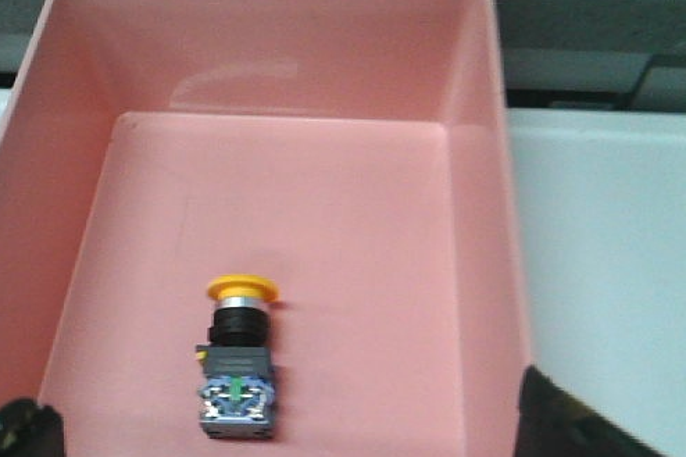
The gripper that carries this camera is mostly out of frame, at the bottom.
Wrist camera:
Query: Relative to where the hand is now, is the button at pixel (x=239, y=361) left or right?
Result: From what I can see, left.
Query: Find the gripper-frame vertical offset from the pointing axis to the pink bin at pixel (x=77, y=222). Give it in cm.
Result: Go 5.2 centimeters down.
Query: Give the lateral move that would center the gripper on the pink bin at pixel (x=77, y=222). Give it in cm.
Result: Just about 11.9 centimeters to the left.
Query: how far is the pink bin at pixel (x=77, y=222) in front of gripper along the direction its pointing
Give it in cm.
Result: Estimated 28.4 centimeters.
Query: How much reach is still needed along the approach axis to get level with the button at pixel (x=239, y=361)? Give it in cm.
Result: Roughly 19.3 centimeters.
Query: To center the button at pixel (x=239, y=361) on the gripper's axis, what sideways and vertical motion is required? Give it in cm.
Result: You'd move 1.9 centimeters to the left and 9.2 centimeters down.
